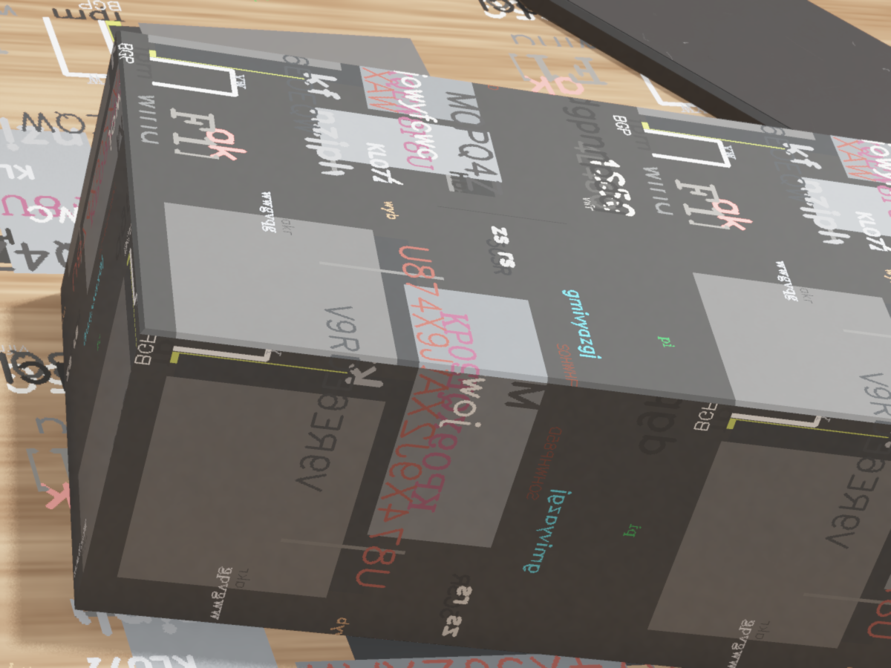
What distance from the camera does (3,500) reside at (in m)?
0.561

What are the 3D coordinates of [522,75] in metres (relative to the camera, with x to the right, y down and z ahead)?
(0.020, -0.067, 0.746)

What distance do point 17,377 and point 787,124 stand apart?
9.48 inches

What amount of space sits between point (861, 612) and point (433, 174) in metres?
0.121

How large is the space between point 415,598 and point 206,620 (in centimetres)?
4.0

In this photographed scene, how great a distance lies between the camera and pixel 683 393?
529 millimetres

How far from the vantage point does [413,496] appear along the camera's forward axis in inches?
21.02

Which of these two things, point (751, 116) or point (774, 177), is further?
point (751, 116)

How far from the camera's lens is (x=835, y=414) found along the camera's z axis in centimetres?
53.6

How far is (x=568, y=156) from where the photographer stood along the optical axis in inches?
23.06

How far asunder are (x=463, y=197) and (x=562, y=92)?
18.6 cm

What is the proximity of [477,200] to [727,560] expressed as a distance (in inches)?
3.37

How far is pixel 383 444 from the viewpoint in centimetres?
52.5

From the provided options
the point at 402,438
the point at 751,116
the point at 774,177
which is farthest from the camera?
the point at 751,116

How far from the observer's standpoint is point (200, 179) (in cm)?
54.5

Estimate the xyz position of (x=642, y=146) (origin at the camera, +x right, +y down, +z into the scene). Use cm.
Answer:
(4.1, -3.9, 59.7)

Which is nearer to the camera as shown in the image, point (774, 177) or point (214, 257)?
point (214, 257)

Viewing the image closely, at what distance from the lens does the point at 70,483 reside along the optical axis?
22.32 inches

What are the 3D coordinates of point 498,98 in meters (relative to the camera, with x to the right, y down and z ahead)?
(0.011, -0.049, 0.598)

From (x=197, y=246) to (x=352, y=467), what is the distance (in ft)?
0.162

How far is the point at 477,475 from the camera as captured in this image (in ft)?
1.748

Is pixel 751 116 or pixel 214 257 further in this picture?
pixel 751 116

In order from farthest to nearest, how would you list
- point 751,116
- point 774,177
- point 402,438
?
point 751,116, point 774,177, point 402,438
